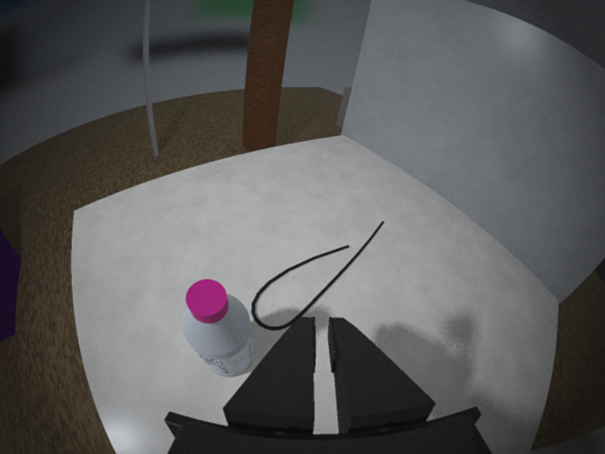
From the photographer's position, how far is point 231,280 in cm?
32.5

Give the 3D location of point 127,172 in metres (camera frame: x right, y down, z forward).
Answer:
(-1.531, -0.474, 1.660)

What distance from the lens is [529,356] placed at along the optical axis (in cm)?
25.9

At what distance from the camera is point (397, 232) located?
45.9 cm

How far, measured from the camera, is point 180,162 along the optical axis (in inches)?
73.19

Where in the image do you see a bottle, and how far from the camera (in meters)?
(217, 328), 0.157 meters

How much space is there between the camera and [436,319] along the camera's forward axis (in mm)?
318

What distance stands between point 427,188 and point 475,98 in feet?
0.97

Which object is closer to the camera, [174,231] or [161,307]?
[161,307]

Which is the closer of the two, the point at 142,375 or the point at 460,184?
the point at 142,375

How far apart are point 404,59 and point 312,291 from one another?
66.1 centimetres

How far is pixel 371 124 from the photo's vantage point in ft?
2.31

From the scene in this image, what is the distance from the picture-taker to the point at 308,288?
1.101 feet

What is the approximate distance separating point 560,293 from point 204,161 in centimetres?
232.4

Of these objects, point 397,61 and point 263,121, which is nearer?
point 397,61

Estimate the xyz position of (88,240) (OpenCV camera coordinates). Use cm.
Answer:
(-39.5, 2.5, 31.6)

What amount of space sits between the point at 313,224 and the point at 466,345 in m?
0.34

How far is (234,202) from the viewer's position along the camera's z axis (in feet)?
1.48
